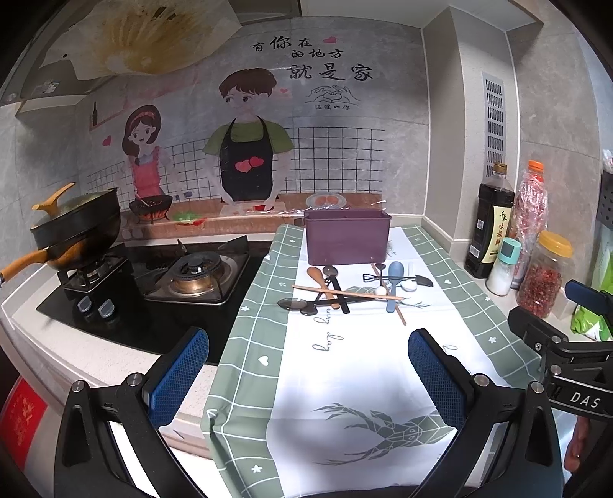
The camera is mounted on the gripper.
1. I'm wondering whether the purple utensil box is less wide than 30 centimetres.
yes
2. What's the straight distance from the wooden spoon @ 313,272 over to the purple utensil box @ 352,236 (cm)? No need to be exact. Don't use digits.
eleven centimetres
